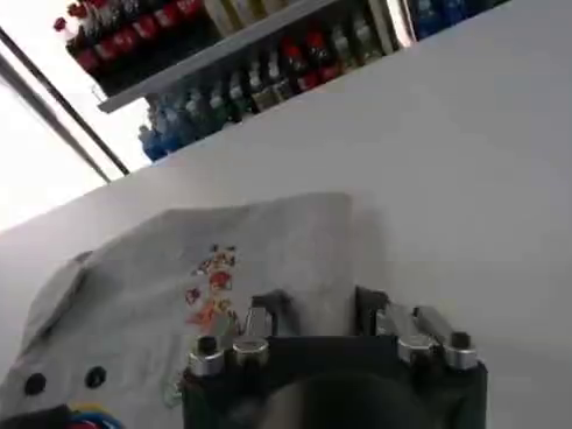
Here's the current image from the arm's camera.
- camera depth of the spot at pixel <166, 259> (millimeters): 295
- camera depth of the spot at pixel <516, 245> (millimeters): 204
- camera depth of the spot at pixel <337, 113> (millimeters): 394
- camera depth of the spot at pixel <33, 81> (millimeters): 1914
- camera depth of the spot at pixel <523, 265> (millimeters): 195
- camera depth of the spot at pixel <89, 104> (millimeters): 2003
